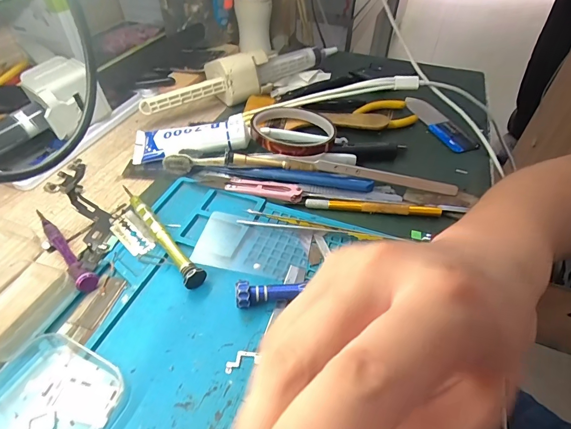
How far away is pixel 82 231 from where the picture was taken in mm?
290

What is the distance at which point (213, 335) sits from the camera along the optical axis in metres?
0.224

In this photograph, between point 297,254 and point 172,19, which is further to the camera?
point 172,19

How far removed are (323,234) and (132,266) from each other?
148 mm

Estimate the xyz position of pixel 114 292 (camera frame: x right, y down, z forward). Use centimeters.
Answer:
(-12.0, 5.5, 24.4)

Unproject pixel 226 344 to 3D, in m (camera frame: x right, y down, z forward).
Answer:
(-0.038, 0.082, 0.221)

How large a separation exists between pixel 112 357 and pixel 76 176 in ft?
0.664

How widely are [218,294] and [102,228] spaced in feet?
0.374

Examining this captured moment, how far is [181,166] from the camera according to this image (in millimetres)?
325

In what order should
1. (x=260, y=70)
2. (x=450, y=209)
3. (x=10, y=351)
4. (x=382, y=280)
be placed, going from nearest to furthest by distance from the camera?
(x=382, y=280) → (x=10, y=351) → (x=450, y=209) → (x=260, y=70)

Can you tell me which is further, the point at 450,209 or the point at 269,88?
the point at 269,88

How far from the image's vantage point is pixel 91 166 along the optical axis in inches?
13.80

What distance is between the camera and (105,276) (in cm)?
25.1

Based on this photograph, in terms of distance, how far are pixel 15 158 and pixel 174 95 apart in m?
0.171

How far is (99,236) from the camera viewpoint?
0.270 metres

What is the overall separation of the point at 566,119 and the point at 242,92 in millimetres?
874

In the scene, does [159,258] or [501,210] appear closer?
[501,210]

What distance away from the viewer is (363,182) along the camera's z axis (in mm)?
315

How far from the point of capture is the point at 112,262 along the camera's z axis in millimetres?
258

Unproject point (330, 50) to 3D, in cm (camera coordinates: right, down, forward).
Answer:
(6.2, -22.3, 47.4)

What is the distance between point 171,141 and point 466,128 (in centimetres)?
31.4

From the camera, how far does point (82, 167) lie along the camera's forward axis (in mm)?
349

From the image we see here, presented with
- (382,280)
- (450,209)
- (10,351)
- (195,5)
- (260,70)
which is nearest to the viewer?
(382,280)
